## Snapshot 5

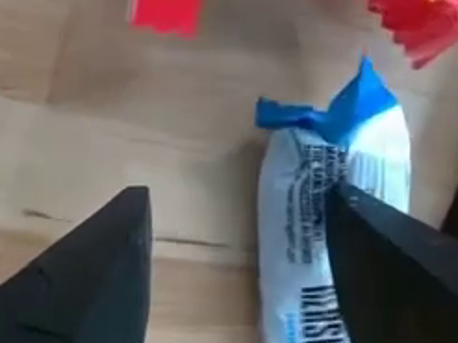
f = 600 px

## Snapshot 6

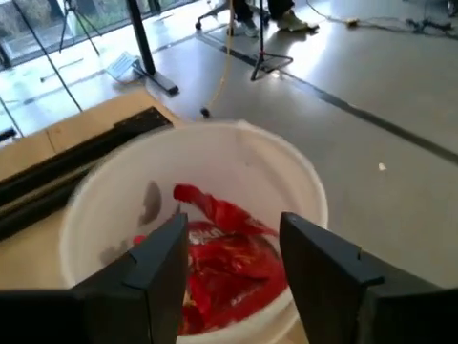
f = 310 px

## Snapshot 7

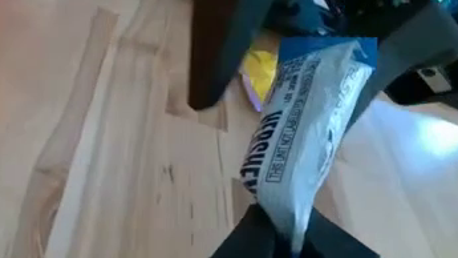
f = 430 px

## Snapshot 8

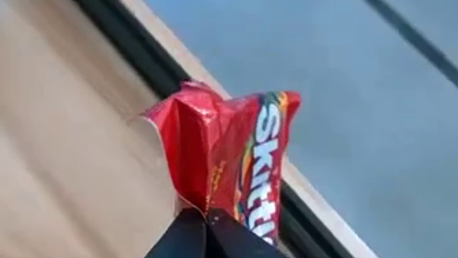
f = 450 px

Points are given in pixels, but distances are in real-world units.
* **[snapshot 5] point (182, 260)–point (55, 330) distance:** 2.8 inches.
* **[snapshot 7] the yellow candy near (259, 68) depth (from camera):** 13.7 inches.
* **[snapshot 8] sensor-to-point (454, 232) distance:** 50.9 inches.
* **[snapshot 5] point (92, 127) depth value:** 4.4 inches.
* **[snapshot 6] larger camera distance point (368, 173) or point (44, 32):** Point (44, 32).
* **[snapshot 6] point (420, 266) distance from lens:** 45.3 inches.
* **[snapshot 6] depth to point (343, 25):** 105.6 inches.
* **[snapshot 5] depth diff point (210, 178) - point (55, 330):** 2.6 inches.
